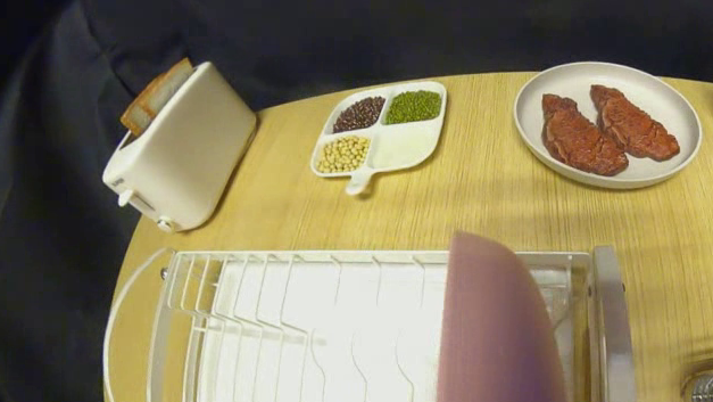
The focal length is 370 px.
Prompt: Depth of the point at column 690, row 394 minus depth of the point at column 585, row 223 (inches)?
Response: Estimated -4.9 inches.

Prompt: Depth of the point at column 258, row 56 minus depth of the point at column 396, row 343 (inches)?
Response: Estimated 14.0 inches.

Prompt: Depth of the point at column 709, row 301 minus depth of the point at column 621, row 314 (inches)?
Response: Estimated 1.8 inches.

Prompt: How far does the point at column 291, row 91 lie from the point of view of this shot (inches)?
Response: About 26.8 inches.

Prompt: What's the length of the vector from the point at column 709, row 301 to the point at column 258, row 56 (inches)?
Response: That's roughly 29.2 inches.

